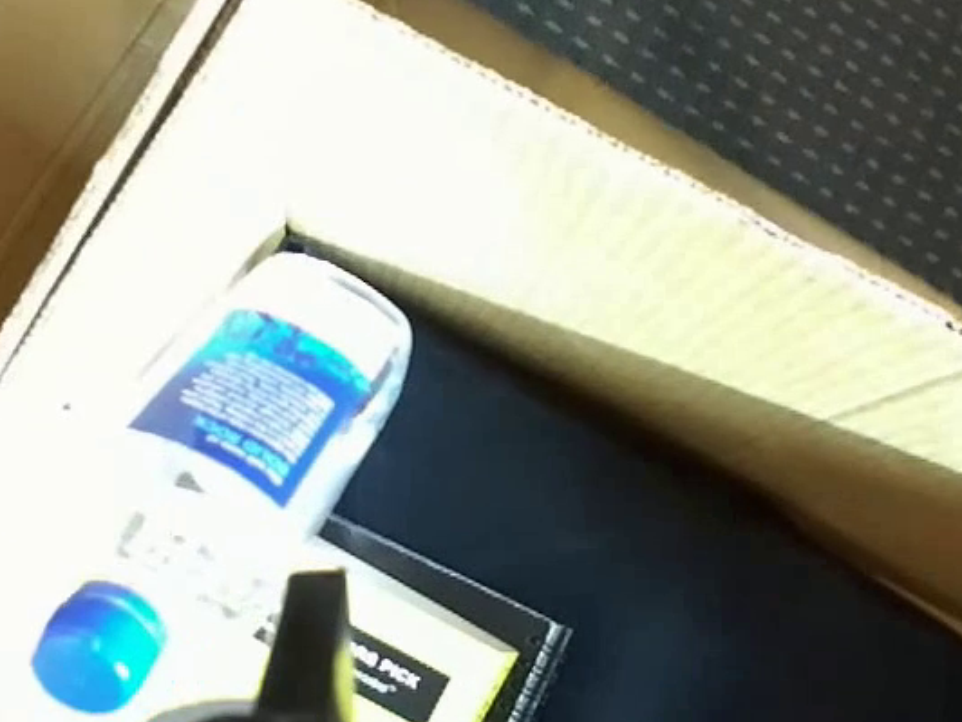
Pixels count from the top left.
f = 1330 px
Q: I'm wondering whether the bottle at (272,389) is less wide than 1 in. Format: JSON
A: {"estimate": false}
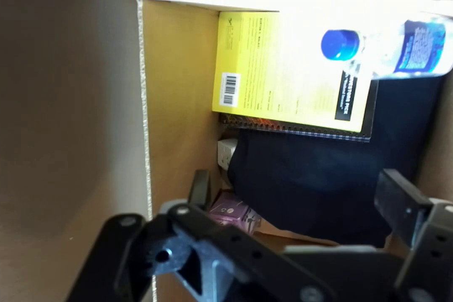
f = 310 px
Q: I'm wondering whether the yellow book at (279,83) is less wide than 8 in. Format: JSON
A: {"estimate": true}
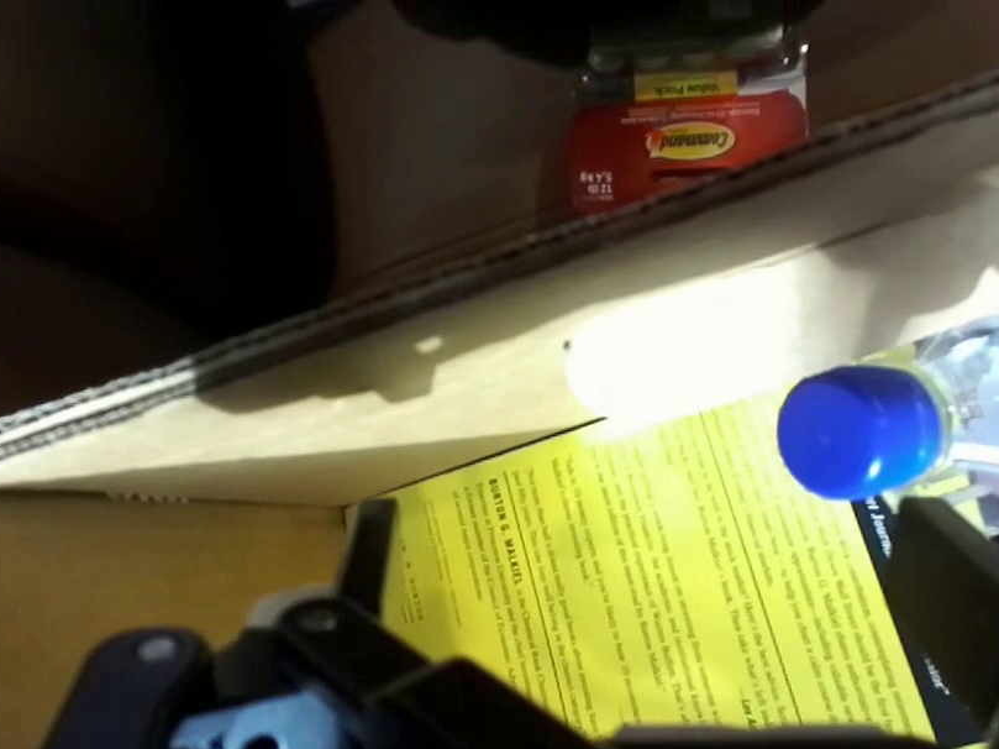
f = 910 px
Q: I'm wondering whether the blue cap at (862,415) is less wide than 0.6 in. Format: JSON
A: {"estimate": false}
